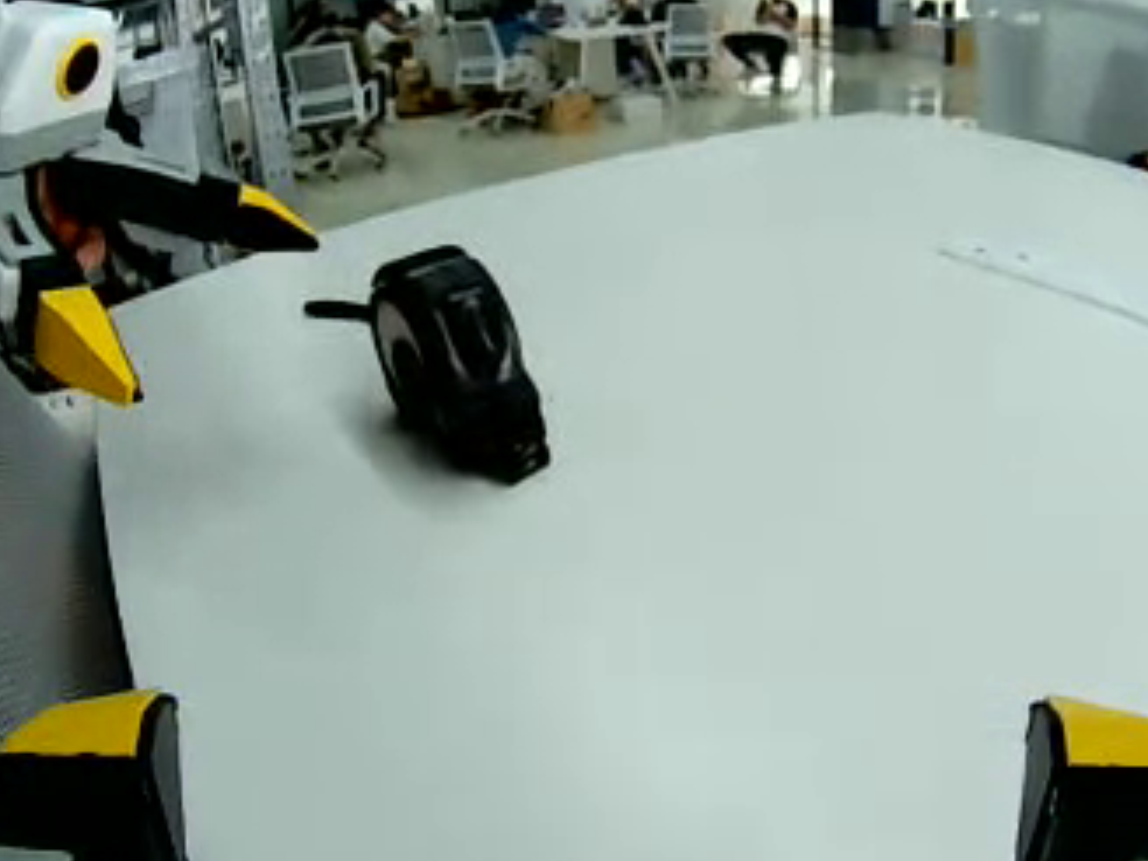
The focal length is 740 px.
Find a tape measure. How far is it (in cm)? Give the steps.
Pixel: (456, 351)
Edge pixels: (379, 270), (549, 465)
Apparent size = sqrt((549 - 379)**2 + (465 - 270)**2) = 259 px
Physical size ~ 11.4 cm
Depth = focal length * physical size / apparent size = 740 * 11.4 / 259 = 32.6 cm
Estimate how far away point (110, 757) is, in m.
0.07
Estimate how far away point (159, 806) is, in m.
0.07
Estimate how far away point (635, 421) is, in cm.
34.6
